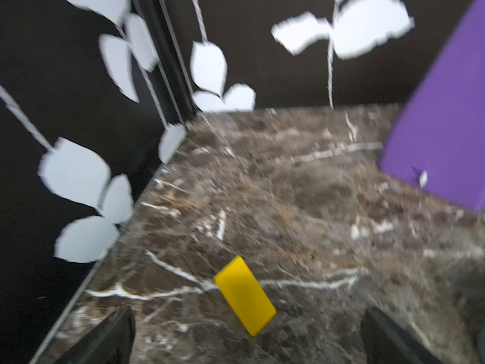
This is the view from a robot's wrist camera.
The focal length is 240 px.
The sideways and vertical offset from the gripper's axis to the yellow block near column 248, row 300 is 0.6 cm right and 8.8 cm down.
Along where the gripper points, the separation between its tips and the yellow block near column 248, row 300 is 7.7 cm.
